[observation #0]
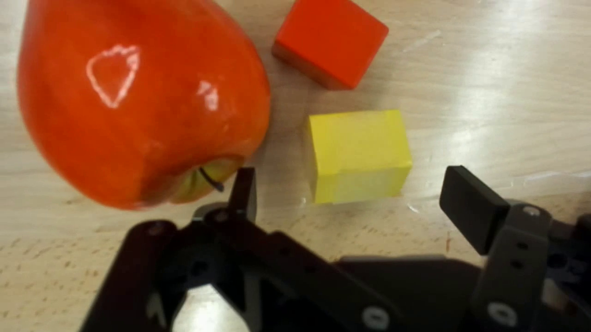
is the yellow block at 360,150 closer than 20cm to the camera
yep

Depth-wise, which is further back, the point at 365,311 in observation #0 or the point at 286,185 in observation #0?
point at 286,185 in observation #0

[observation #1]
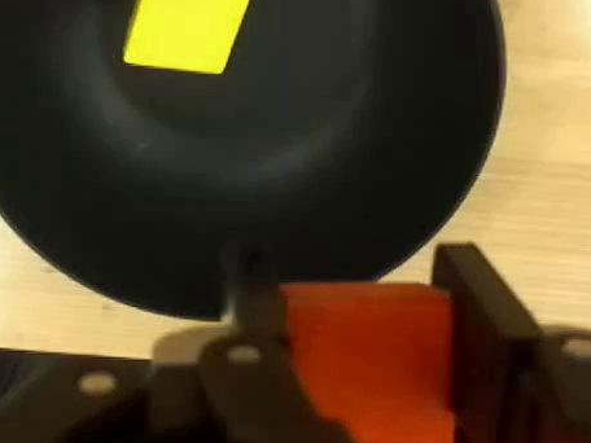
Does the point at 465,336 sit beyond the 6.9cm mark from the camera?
yep

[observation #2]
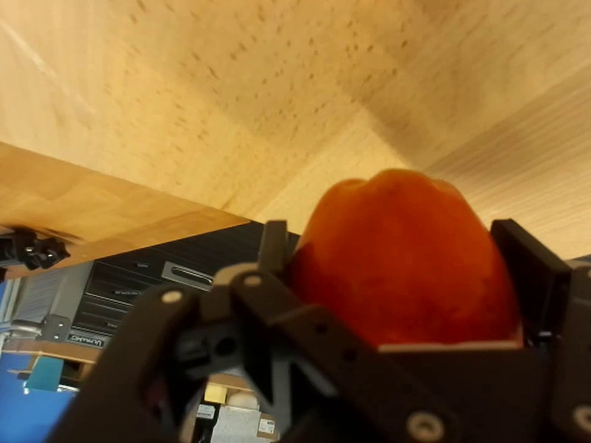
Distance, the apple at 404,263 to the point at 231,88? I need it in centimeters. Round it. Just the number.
9

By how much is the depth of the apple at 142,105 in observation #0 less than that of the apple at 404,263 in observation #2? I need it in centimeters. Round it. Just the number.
2

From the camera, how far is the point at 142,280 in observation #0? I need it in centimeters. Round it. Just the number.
8

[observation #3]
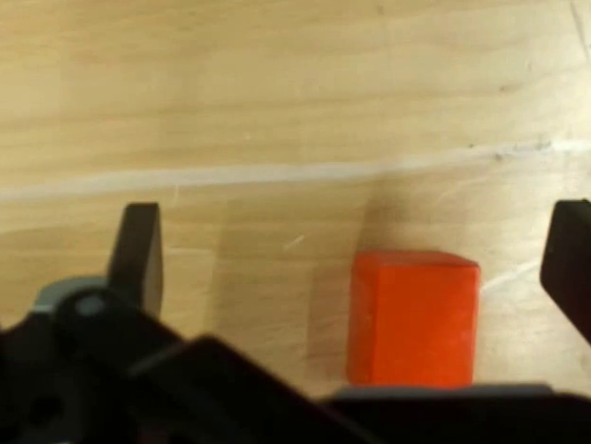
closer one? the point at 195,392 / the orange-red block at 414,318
point at 195,392

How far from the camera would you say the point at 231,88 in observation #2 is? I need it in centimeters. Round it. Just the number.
16

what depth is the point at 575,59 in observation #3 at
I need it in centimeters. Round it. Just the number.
20

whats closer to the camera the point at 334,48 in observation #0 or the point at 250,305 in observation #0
point at 250,305 in observation #0

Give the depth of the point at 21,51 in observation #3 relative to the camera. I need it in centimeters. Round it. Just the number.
17

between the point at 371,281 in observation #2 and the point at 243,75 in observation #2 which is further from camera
point at 243,75 in observation #2

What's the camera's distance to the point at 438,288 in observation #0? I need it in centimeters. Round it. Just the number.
8

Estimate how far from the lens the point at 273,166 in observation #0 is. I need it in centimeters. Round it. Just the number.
17

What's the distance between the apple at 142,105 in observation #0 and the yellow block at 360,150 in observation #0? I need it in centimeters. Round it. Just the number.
8

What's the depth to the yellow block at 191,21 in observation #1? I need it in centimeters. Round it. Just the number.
30

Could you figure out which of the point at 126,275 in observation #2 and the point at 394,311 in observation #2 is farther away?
point at 126,275 in observation #2

